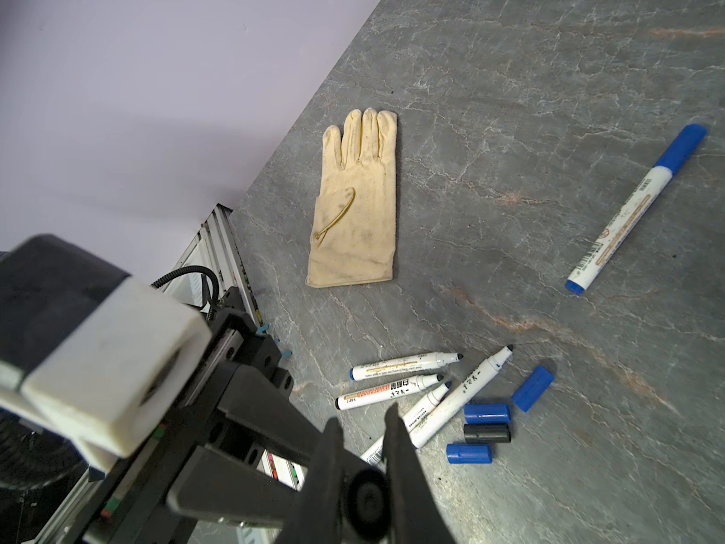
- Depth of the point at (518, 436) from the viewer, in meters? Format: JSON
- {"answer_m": 0.243}
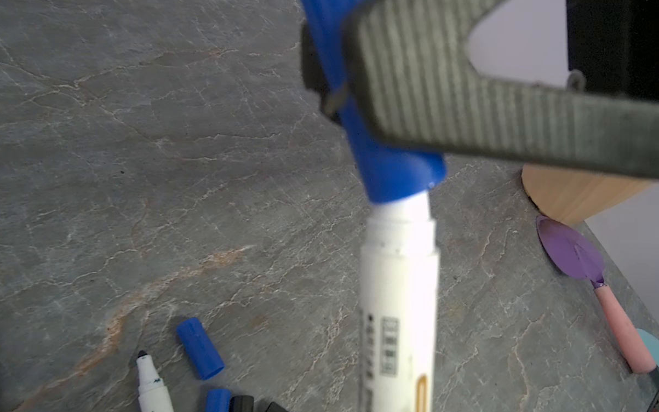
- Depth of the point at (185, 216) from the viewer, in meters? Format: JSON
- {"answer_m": 0.280}
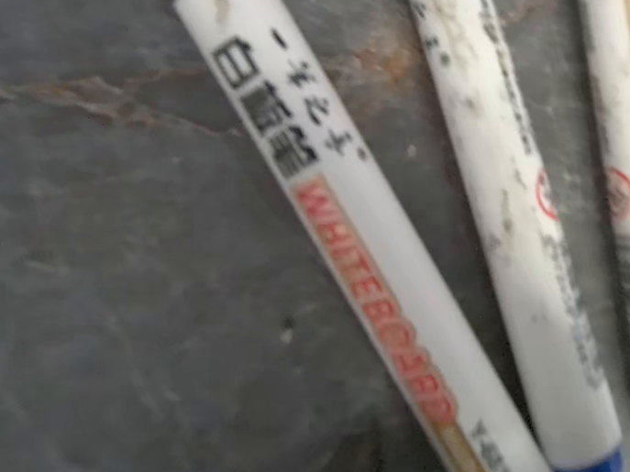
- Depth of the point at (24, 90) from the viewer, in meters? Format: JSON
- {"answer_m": 0.103}
